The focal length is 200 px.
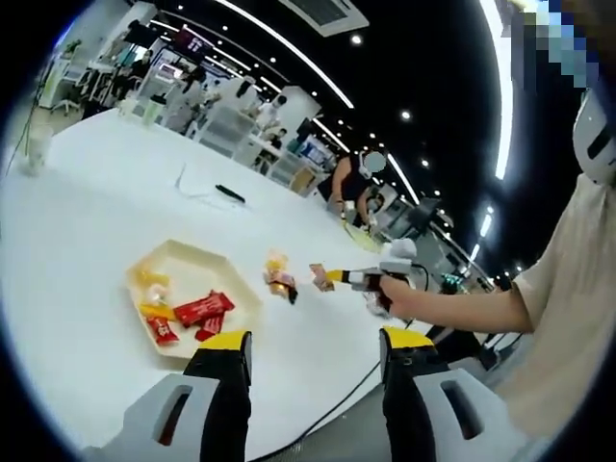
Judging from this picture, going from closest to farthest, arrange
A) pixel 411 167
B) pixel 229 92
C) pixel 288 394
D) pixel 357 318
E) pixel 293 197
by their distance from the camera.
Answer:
pixel 288 394 → pixel 357 318 → pixel 293 197 → pixel 229 92 → pixel 411 167

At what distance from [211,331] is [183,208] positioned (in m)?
0.322

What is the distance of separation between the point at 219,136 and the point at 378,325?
74.90 inches

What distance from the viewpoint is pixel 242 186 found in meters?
0.803

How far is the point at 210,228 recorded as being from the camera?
43.7 centimetres

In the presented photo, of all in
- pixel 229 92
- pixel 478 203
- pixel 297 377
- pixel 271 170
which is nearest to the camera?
pixel 297 377

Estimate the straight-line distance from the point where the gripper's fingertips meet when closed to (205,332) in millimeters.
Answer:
185

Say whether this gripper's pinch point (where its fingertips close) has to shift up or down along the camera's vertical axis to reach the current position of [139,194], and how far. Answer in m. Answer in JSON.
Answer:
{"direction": "up", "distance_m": 0.140}

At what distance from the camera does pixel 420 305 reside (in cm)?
31.8

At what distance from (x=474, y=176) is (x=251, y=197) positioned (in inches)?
174.39

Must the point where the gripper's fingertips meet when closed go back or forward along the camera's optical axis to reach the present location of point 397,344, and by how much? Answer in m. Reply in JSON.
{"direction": "back", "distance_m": 0.040}

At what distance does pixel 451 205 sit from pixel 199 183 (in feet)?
18.915

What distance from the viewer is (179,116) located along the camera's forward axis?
1750 mm

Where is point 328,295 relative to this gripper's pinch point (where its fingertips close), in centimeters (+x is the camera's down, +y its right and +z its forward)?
(11.8, 5.1, 43.9)

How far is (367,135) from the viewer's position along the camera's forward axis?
4.916m

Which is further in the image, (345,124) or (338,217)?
(345,124)

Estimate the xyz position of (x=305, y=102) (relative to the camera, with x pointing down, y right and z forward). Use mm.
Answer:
(-3739, -165, 4850)

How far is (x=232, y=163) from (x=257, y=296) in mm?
884

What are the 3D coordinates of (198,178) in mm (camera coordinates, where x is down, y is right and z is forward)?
(-190, -374, 585)

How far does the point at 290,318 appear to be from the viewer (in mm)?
384

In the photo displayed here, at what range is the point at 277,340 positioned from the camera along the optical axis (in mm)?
315

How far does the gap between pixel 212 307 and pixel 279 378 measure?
0.146 meters

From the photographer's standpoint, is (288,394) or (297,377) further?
(297,377)

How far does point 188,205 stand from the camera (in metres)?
0.438

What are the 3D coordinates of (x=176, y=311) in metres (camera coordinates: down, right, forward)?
(0.097, -0.174, 0.209)

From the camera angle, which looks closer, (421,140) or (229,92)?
(229,92)

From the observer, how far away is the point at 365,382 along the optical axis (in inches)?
13.46
